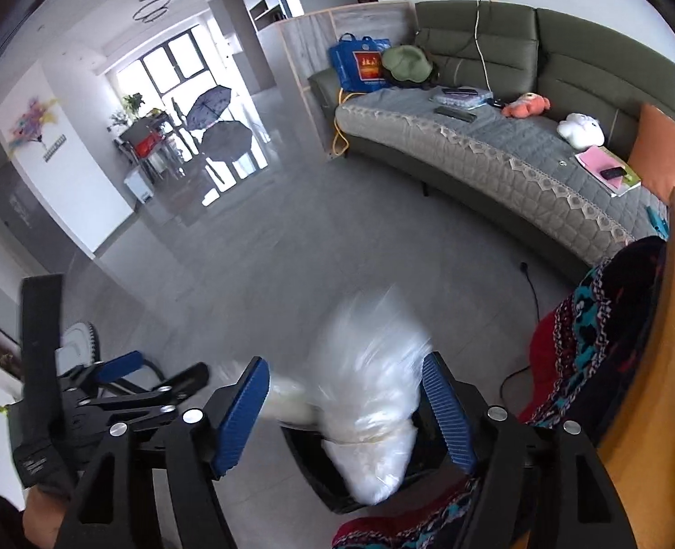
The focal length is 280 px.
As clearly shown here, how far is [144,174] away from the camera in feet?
8.374

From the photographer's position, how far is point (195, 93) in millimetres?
3261

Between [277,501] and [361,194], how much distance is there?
1.388 metres

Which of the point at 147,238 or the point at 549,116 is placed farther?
the point at 147,238

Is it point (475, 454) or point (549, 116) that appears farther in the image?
point (549, 116)

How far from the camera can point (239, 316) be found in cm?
113.2

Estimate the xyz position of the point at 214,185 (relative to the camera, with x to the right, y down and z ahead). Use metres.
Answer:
(-1.053, -0.765, 2.127)

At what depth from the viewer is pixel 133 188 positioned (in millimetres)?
2364

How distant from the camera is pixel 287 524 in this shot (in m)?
0.573

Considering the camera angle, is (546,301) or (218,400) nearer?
(218,400)

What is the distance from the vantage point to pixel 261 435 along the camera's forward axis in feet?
2.571

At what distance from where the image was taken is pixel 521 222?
2.398ft

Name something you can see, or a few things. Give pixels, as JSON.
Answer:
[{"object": "orange cushion", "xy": [663, 161]}, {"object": "clear bag", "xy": [374, 410]}, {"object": "green sofa", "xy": [573, 53]}]

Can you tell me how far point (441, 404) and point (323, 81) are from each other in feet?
5.172

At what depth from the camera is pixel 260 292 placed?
118.3 centimetres

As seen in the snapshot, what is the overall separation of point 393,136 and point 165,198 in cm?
245.6

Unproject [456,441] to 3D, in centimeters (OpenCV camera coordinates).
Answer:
(3.8, 5.4, 7.2)

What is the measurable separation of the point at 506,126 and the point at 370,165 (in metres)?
0.900
